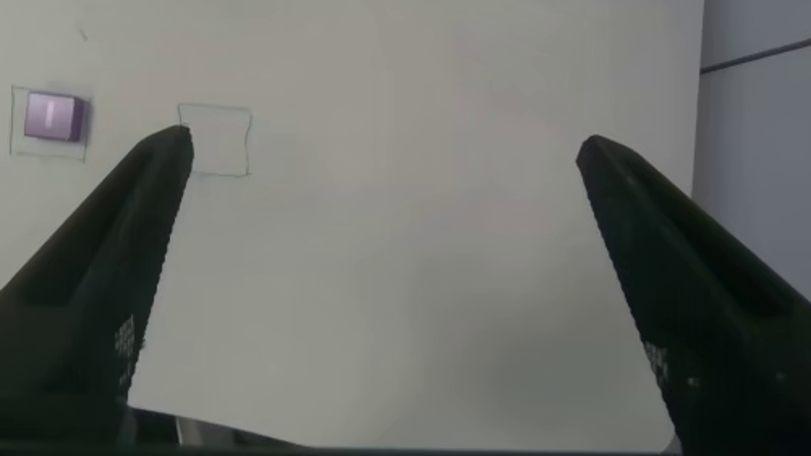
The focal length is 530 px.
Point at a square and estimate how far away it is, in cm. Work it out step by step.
Position in the image: (220, 123)
Edges: (213, 173), (215, 105)
Size in the image = √((215 − 213)² + (173 − 105)²) = 68 px
True size ≈ 4.7 cm
Distance = focal length × true size / size in the image = 530 × 4.7 / 68 = 36.6 cm
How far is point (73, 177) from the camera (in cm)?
35.4
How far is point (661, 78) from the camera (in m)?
0.395
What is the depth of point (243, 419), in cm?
36.5
